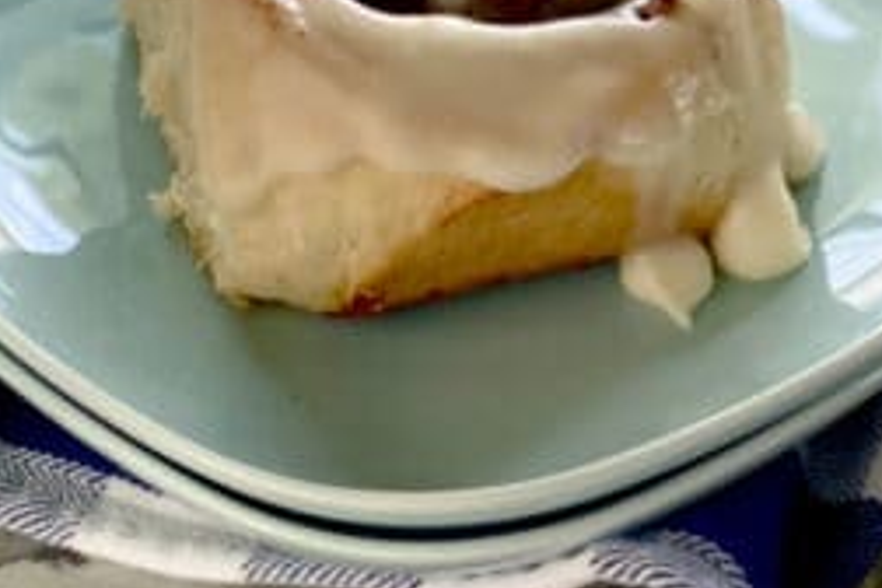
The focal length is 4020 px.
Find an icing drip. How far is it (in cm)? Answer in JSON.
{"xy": [761, 229], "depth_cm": 47.9}
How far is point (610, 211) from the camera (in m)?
0.47
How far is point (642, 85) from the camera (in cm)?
46.5
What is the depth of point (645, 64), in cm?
46.5
